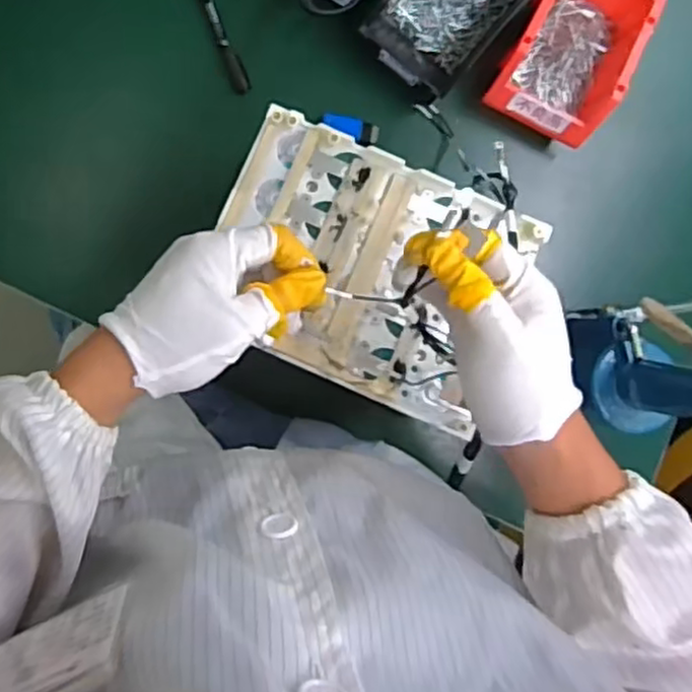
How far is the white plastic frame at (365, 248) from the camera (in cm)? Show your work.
Edges: (272, 105), (464, 442)
True size ≈ 29.8 cm
Apparent size = √((464 − 272)² + (442 − 105)²) = 388 px
Focal length ≈ 700 px
Distance from the camera = focal length × true size ÷ apparent size = 700 × 29.8 ÷ 388 = 53.8 cm
